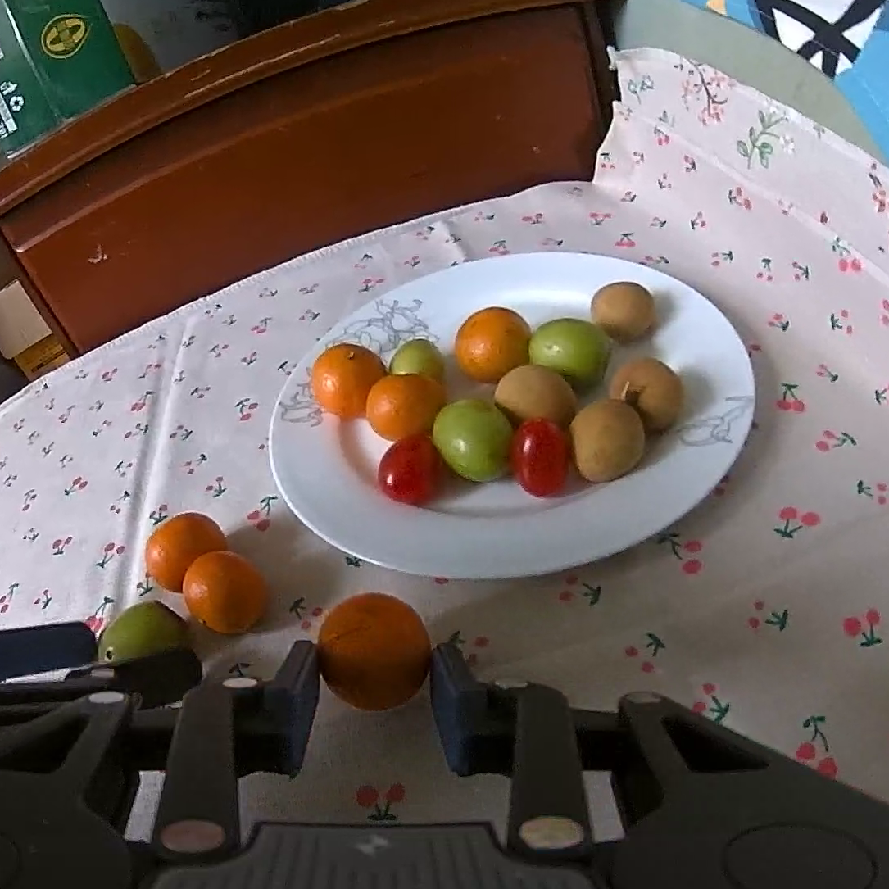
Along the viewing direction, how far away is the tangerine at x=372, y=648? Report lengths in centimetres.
13.5 centimetres.
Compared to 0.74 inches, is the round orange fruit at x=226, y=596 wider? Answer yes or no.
Yes.
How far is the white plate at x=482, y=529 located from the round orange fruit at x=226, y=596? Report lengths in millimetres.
90 millimetres.
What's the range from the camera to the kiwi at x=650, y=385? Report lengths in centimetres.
19.7 centimetres.
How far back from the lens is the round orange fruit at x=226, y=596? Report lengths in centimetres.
20.6 centimetres.
